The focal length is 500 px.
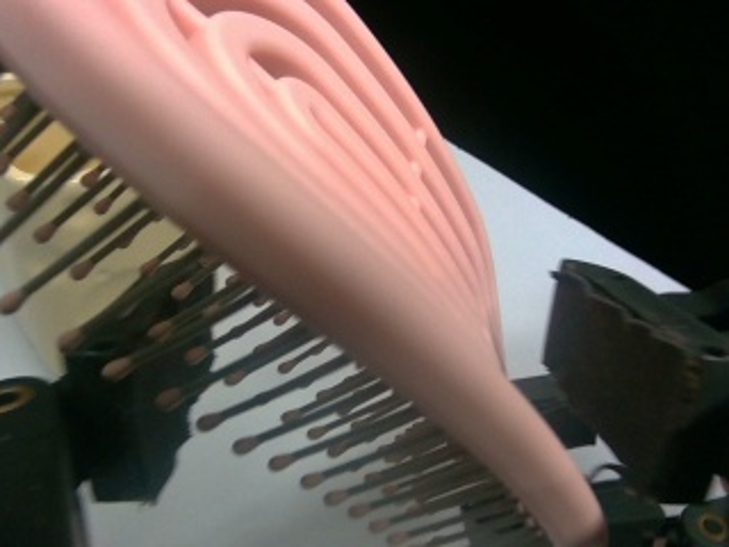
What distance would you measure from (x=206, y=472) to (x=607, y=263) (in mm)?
339

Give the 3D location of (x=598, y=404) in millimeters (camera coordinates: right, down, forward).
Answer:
(43, 24, 95)

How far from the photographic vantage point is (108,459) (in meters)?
0.07

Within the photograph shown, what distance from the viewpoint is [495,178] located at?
46.5 cm

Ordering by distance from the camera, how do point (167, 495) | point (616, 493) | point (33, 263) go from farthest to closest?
point (167, 495) → point (33, 263) → point (616, 493)

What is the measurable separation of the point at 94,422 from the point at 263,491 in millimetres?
154

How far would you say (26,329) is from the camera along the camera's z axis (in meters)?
0.22

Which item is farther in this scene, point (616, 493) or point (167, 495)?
point (167, 495)

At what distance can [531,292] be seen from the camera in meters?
0.35

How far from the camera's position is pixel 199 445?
0.21 m

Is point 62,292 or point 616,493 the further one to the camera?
point 62,292

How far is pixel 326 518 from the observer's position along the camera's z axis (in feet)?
0.66

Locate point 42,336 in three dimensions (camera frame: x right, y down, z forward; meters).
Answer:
(-0.138, 0.027, 0.203)

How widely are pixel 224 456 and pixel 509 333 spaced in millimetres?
187

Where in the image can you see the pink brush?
(308, 217)

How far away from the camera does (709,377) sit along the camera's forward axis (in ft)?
0.25

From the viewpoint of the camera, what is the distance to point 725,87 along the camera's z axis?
27.42 inches

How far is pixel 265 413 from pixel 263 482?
33 millimetres
